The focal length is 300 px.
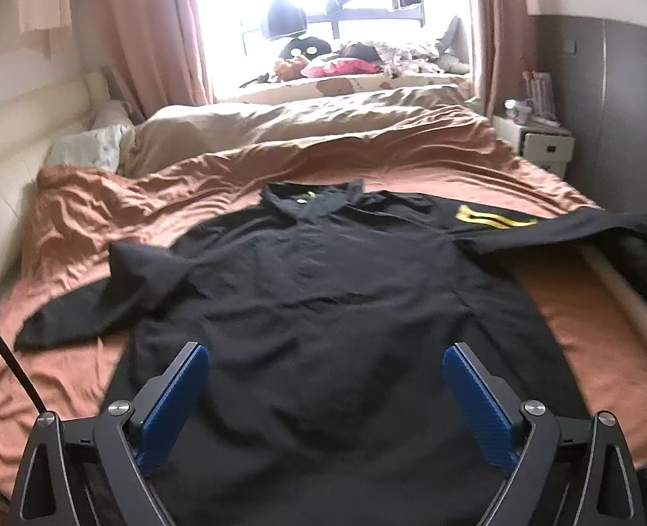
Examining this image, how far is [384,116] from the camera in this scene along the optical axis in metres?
0.885

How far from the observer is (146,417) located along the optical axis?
6.9cm

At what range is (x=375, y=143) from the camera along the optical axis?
773 mm

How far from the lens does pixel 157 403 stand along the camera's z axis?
0.076 metres

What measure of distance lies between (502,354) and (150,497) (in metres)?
0.335

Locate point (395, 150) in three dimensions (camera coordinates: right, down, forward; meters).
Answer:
(0.196, -0.306, 0.776)

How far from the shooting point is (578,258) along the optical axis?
37.4 centimetres

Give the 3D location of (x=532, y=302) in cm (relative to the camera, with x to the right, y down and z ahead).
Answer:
(27.1, 5.1, 32.8)

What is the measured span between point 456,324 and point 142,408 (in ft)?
1.082

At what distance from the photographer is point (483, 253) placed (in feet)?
1.348

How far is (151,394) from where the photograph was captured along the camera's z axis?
0.262 feet

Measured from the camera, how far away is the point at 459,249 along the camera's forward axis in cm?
43.6
